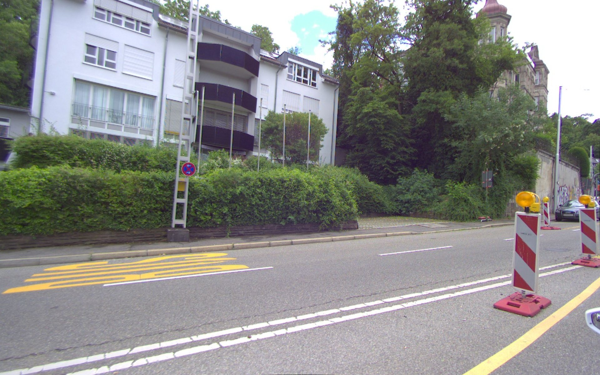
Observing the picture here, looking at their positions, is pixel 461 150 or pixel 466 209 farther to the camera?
pixel 461 150

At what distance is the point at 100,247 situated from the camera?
812 centimetres

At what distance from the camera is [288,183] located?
1181 centimetres

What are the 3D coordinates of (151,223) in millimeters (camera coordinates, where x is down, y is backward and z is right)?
(1013, -9724, -4759)

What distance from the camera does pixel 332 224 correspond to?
13028 mm

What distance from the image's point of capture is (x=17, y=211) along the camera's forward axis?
8402 millimetres

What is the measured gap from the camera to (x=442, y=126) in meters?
23.3

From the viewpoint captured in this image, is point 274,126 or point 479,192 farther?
point 479,192

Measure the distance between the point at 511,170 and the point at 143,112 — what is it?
1045 inches

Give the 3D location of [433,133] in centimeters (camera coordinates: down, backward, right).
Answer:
(-465, -2668, 1137)

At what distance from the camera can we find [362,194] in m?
20.2

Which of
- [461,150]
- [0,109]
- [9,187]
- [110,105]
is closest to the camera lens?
[9,187]

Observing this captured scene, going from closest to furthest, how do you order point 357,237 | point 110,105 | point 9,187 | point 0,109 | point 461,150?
point 9,187 → point 357,237 → point 0,109 → point 110,105 → point 461,150

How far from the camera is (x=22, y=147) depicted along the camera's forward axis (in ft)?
41.9

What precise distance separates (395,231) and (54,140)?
14891 mm

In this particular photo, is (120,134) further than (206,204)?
Yes

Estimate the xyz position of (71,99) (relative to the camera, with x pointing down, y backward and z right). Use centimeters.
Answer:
(-521, -1850, -1389)

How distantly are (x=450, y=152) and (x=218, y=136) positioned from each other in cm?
1744

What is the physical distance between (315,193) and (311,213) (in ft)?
2.62

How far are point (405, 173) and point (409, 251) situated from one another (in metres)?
17.2

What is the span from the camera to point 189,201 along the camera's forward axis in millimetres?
10284

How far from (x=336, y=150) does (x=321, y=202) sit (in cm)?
2066

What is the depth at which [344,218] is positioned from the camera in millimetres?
13390
